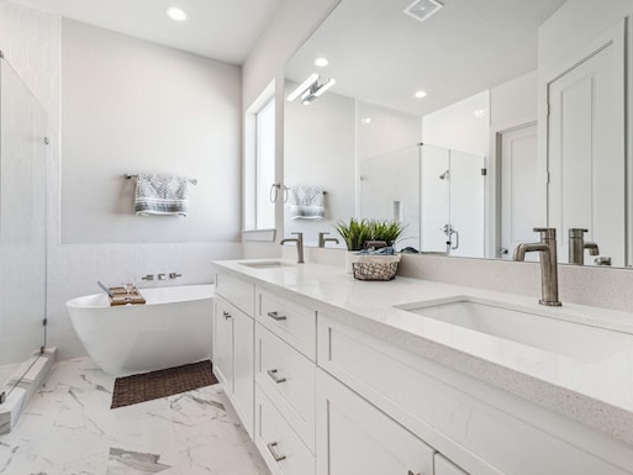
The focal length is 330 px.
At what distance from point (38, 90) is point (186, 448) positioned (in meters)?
2.74

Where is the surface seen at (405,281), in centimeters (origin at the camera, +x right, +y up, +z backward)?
(33, -16, -121)

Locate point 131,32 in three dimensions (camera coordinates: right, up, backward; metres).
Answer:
(-1.53, 1.70, -2.83)

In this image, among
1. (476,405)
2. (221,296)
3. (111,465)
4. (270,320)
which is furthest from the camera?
(221,296)

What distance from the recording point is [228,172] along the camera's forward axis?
10.8 feet

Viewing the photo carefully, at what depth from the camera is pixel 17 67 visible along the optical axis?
8.22 feet

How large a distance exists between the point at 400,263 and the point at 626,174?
2.53ft

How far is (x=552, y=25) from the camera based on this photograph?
865 millimetres

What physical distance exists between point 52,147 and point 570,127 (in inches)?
126

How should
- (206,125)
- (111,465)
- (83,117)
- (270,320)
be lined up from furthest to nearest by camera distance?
1. (206,125)
2. (83,117)
3. (111,465)
4. (270,320)

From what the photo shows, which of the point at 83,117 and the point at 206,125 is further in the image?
the point at 206,125

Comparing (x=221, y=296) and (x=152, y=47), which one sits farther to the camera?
(x=152, y=47)

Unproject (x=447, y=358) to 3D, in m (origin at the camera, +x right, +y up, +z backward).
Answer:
(0.20, -0.19, -0.50)

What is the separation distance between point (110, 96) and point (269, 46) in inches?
54.2

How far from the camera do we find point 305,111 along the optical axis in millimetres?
2133

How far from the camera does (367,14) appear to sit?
158 centimetres

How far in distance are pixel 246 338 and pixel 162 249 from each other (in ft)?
6.19

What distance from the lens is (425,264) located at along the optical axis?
1256mm

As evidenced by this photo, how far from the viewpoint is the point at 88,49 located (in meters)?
2.72

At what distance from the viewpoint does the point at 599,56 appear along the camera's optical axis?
76 cm

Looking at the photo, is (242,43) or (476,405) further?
(242,43)

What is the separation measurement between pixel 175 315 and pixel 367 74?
6.30ft

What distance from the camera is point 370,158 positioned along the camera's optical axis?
5.32ft
